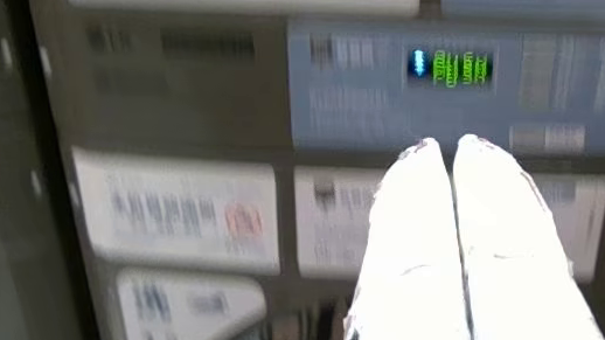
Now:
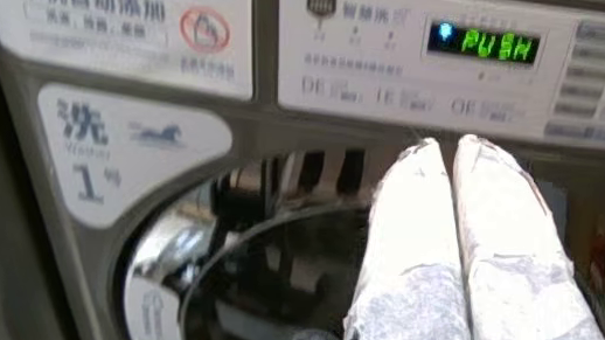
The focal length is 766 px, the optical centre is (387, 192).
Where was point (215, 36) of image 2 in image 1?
[250, 224]
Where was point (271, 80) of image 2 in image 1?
[292, 252]
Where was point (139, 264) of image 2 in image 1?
out of view
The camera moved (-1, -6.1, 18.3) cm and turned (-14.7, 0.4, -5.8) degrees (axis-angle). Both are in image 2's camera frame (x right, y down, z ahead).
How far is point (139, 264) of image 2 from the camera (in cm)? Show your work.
Same point in image 1: out of view, so can't triangulate
Depth ≈ 69.3 cm
